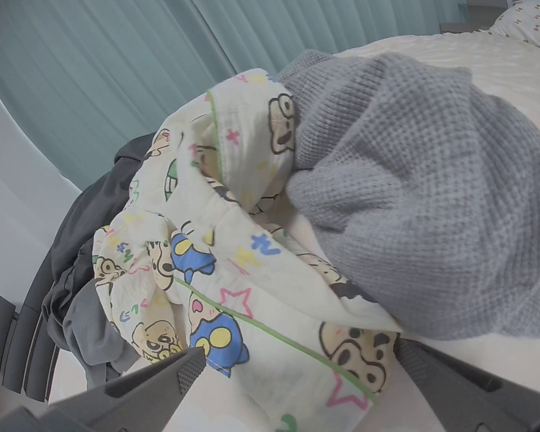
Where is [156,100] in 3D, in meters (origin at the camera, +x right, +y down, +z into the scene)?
(-0.747, -0.765, 1.177)

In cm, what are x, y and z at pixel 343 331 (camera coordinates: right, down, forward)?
(3.3, 5.2, 7.9)

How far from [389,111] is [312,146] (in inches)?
1.86

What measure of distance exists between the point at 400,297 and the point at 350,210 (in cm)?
4.2

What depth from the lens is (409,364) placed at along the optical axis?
6.0 cm

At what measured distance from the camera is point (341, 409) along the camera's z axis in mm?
60

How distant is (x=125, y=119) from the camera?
124.0 centimetres

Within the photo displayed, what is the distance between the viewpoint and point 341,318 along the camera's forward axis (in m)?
0.074

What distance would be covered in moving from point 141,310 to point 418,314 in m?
0.164

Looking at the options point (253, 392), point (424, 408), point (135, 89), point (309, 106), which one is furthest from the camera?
point (135, 89)

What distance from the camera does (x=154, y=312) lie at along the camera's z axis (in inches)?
4.96

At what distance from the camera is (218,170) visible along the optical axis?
9.6 centimetres

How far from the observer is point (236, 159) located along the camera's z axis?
0.101 m

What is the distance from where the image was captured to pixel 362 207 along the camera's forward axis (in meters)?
0.078

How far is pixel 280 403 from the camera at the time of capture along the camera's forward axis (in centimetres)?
7.4

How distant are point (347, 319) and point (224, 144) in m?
0.097

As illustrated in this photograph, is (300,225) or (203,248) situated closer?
(203,248)

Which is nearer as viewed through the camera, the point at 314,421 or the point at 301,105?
the point at 314,421

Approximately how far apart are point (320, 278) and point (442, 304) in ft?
0.162

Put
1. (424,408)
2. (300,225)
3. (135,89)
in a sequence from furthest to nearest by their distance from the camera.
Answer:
(135,89)
(300,225)
(424,408)

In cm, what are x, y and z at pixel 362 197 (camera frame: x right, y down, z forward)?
(3.7, -0.8, 7.6)

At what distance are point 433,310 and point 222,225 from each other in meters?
0.087
